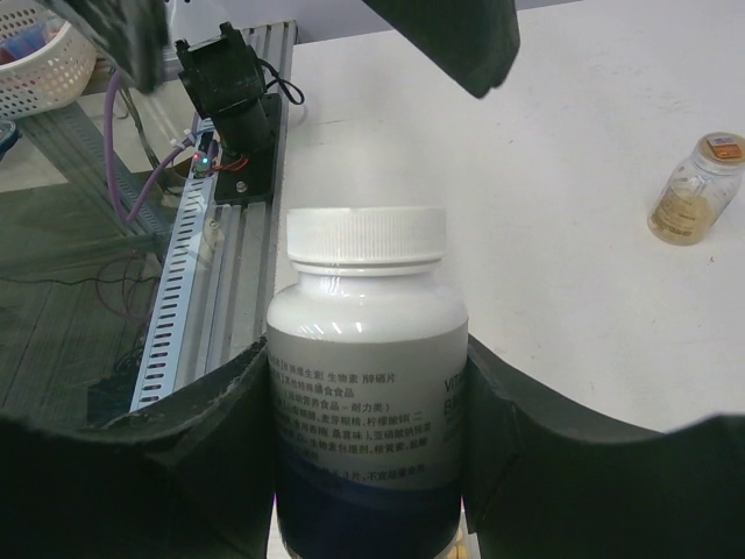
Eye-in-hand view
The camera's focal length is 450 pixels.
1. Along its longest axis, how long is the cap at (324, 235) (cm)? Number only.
3.6
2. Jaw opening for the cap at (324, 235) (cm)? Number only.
1.1
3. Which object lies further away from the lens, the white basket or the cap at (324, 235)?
white basket
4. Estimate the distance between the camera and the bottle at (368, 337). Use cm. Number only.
9.2
